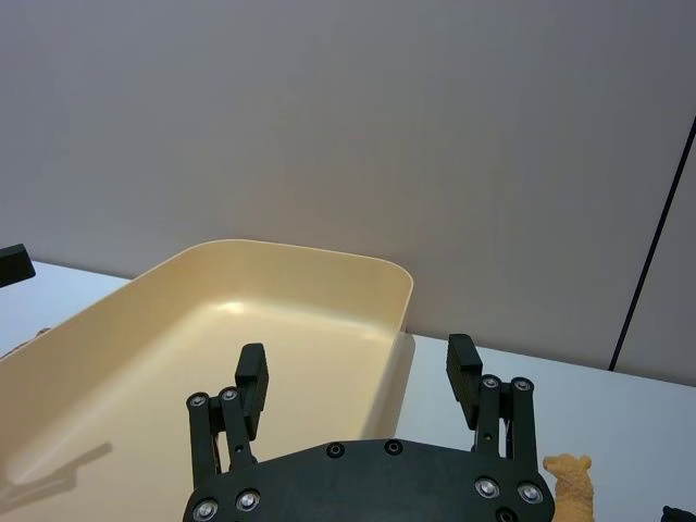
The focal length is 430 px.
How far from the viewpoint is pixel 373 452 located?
4.50 inches

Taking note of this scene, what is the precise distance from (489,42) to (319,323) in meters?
0.300

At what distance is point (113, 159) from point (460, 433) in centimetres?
45.5

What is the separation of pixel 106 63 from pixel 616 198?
49.0cm

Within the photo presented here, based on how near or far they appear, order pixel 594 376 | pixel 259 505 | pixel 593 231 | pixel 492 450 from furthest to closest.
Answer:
pixel 594 376 > pixel 593 231 > pixel 492 450 > pixel 259 505

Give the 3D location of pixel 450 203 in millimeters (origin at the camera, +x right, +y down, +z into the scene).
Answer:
(95, -52, 389)

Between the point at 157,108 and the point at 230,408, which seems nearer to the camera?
the point at 230,408

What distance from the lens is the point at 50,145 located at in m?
0.492

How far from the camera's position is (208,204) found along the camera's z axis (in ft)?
1.544

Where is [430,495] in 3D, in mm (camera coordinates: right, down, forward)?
(20, 57, 103)

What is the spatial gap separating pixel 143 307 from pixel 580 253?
396mm

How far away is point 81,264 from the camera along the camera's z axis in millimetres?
565

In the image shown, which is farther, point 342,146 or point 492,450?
point 342,146

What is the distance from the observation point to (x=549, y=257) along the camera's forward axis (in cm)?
38.2

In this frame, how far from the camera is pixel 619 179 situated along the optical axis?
33.5cm

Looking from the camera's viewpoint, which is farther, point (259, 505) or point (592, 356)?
point (592, 356)

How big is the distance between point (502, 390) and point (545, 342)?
309mm

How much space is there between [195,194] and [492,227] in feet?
1.023

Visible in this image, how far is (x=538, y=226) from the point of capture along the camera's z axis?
0.373 m

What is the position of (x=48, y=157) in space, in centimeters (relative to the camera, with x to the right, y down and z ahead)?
(-35.2, -12.3, 50.1)

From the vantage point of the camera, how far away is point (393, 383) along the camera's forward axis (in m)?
0.387

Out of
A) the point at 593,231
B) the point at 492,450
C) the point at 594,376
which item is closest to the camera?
the point at 492,450

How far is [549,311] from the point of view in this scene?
0.405 m
